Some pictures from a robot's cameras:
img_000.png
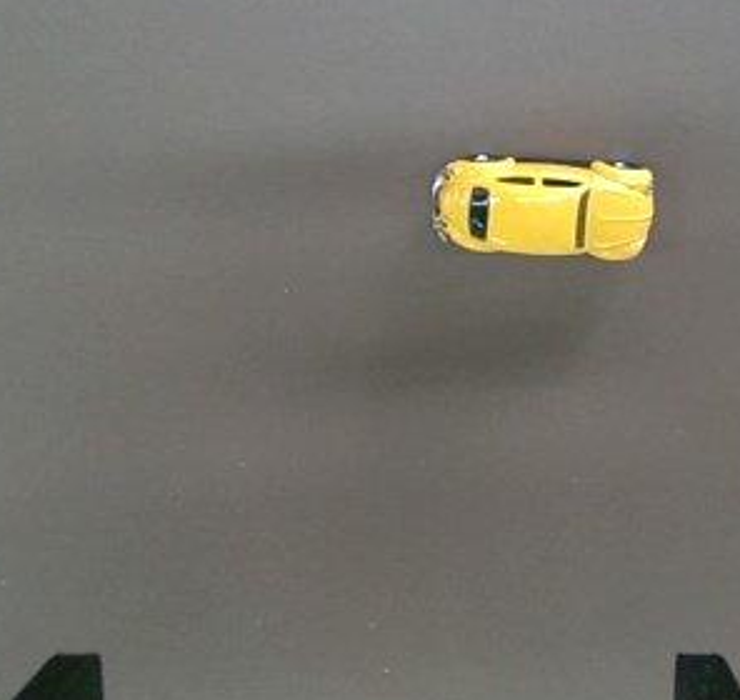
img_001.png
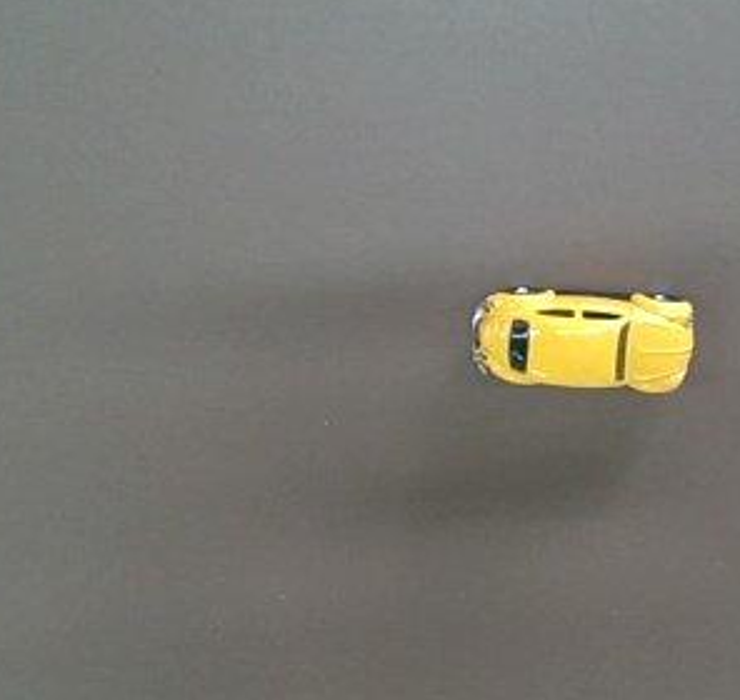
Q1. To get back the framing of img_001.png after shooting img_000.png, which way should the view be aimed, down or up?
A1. up

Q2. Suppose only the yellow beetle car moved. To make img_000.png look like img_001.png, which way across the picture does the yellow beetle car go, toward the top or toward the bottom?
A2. toward the bottom

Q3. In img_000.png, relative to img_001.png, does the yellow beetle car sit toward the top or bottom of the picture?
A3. top

